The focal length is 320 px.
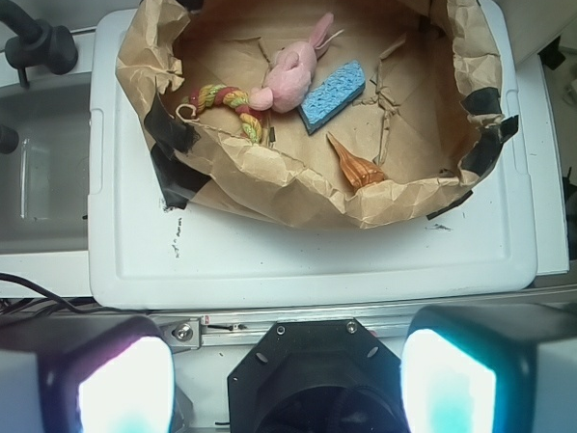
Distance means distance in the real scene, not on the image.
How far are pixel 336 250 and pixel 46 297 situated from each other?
28.3cm

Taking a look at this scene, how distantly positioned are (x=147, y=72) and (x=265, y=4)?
0.527 ft

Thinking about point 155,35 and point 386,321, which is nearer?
point 155,35

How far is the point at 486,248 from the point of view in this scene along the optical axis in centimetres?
29.4

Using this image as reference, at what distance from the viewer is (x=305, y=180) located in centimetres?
18.4

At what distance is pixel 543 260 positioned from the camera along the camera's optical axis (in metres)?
0.30

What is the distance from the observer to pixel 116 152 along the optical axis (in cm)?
29.1

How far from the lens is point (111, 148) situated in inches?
11.42

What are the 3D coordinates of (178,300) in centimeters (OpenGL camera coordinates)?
(-9.9, -7.5, -27.8)

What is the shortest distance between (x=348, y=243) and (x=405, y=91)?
0.505 feet

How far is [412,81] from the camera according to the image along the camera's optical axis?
30.1 centimetres

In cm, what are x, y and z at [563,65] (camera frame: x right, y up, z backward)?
(29.5, 16.3, -31.6)

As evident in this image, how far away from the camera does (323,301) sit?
0.922 feet

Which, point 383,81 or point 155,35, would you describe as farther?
point 383,81

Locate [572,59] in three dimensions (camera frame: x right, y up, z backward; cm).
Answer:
(31.0, 17.1, -31.6)

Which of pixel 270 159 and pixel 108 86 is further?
pixel 108 86

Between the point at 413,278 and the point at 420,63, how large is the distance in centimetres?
20.3

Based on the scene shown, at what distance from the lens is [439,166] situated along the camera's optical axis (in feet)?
0.97

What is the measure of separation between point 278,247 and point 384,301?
4.21 inches

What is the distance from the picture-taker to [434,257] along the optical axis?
29.0 centimetres

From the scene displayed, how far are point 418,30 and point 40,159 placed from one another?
0.40 metres
